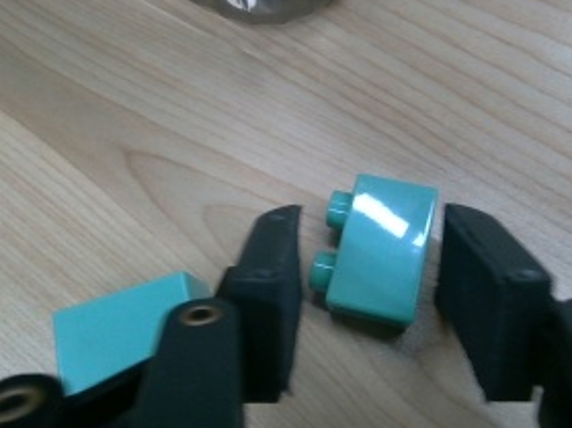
(1) Give a pixel on a teal block, and its distance along the optical axis in centimeters.
Solution: <384, 248>, 9.9 cm
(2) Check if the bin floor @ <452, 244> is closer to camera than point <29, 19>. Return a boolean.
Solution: This photo doesn't show any bin floor.
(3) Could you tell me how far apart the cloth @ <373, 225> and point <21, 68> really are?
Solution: I can't tell, because I don't see any cloth.
(4) Depth to point <324, 394>, please.
Solution: 10.3 cm
